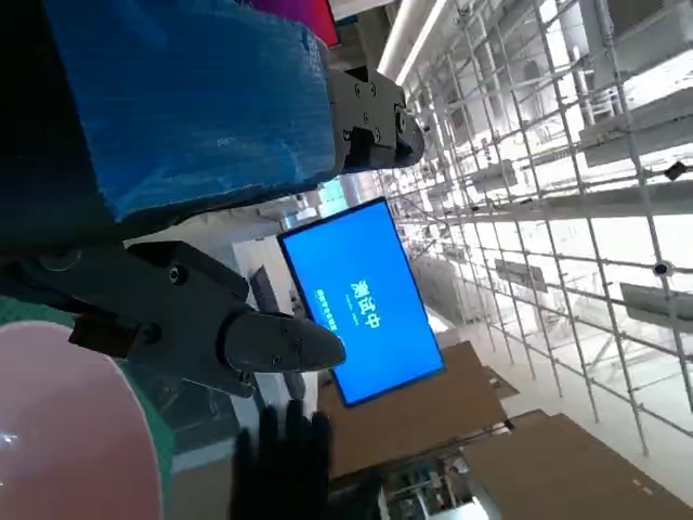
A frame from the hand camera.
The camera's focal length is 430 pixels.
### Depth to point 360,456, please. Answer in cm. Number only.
336.9

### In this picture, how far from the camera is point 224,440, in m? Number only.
1.416

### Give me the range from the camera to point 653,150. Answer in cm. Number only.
251.4

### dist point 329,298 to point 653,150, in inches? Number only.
93.7

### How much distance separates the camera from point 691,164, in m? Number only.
2.388

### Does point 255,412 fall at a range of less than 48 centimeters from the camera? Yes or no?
No

